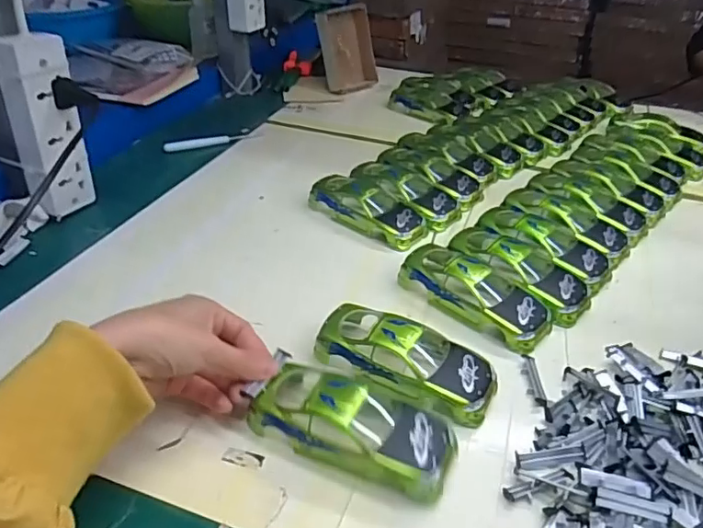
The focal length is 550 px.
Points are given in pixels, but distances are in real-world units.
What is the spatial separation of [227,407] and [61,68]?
1.173ft

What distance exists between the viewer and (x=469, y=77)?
88.1 cm

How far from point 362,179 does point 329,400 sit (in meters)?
0.300

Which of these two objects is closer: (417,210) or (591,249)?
(591,249)

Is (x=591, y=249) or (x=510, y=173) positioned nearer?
(x=591, y=249)

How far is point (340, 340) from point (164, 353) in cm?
12.4

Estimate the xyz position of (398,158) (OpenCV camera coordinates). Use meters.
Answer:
(0.055, -0.123, 0.639)

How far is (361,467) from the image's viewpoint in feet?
1.043

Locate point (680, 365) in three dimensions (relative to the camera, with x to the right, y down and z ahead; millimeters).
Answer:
(241, 74, 395)

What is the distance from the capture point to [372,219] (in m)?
0.530

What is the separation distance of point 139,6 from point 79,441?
2.514 ft

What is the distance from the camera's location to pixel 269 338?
0.421 m

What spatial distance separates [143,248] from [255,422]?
234 millimetres

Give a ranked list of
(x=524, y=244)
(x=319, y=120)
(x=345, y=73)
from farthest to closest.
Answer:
(x=345, y=73)
(x=319, y=120)
(x=524, y=244)

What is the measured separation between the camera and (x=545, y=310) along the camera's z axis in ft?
1.414

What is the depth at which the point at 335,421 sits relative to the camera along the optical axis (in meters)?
0.322

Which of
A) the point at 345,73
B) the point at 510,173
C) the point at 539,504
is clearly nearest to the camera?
the point at 539,504

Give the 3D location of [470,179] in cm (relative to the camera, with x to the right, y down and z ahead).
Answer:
(13.3, -9.3, 60.6)

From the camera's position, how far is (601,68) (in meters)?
2.300

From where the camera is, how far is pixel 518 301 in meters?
0.431

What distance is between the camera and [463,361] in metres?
0.376

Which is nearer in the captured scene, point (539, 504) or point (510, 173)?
point (539, 504)

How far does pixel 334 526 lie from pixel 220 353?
0.385 ft
